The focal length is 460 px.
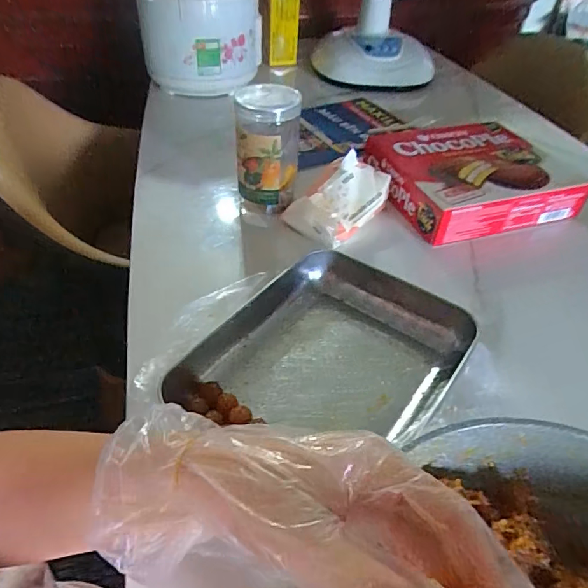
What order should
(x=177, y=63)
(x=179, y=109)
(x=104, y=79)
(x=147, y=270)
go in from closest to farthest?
(x=147, y=270), (x=177, y=63), (x=179, y=109), (x=104, y=79)

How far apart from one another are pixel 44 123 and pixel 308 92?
55.8 cm

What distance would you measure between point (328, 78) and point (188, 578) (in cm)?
99.0

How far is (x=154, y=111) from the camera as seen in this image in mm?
1027

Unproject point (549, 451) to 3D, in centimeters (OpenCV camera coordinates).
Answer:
(18.3, 11.3, 34.3)

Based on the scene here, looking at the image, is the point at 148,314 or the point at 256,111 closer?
the point at 256,111

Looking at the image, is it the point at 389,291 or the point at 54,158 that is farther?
the point at 54,158

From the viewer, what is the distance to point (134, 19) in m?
0.916

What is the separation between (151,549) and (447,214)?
481 mm

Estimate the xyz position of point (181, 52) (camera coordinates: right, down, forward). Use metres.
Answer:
(-0.221, -0.474, 0.889)

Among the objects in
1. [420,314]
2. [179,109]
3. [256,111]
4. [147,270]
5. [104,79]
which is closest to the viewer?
[420,314]

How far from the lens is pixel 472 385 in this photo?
403 millimetres

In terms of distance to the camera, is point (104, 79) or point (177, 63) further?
point (104, 79)

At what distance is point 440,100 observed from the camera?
1.043 metres

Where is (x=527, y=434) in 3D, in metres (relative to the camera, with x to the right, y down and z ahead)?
(0.166, 0.100, 0.339)

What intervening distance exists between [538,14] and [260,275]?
1.886 metres

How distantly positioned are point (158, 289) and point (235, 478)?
0.491 m

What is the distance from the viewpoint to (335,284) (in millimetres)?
518

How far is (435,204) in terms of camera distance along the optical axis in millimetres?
603

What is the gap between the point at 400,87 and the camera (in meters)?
1.019

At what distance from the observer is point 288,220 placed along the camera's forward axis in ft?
2.046

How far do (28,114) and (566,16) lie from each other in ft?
6.127

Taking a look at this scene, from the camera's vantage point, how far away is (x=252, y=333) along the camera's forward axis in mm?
464
